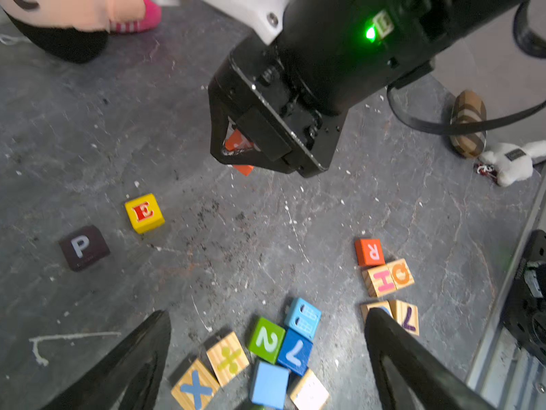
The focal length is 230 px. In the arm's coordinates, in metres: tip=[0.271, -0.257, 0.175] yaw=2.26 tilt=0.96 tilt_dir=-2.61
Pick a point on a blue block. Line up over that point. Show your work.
Blue block: at (272, 376)
Where the gripper would land: (234, 323)
Error right in the image ≈ 0.037 m
Error up in the image ≈ -0.042 m
Image right, in the arm's axes = (cos(yaw), sin(yaw)) = (cos(2.26), sin(2.26)) = (-0.636, 0.772)
Image up, in the arm's axes = (-sin(yaw), cos(yaw)) = (-0.772, -0.636)
Move = error right * image right + error up * image up = 0.037 * (-0.636, 0.772) + (-0.042) * (-0.772, -0.636) = (0.009, 0.055) m
New position = tip + move = (0.271, -0.257) + (0.009, 0.055) = (0.280, -0.202) m
Distance to move = sqrt(0.009^2 + 0.055^2) = 0.056 m
Lined up to begin with (within 0.02 m)? 0.056 >= 0.02, so no
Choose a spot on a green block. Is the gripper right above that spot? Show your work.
Green block: at (267, 338)
Where the gripper would land: (234, 323)
Error right in the image ≈ 0.032 m
Error up in the image ≈ -0.012 m
Image right, in the arm's axes = (cos(yaw), sin(yaw)) = (cos(2.26), sin(2.26)) = (-0.636, 0.772)
Image up, in the arm's axes = (-sin(yaw), cos(yaw)) = (-0.772, -0.636)
Move = error right * image right + error up * image up = 0.032 * (-0.636, 0.772) + (-0.012) * (-0.772, -0.636) = (-0.011, 0.032) m
New position = tip + move = (0.271, -0.257) + (-0.011, 0.032) = (0.260, -0.225) m
Distance to move = sqrt((-0.011)^2 + 0.032^2) = 0.034 m
Lined up (within 0.02 m)? 0.034 >= 0.02, so no
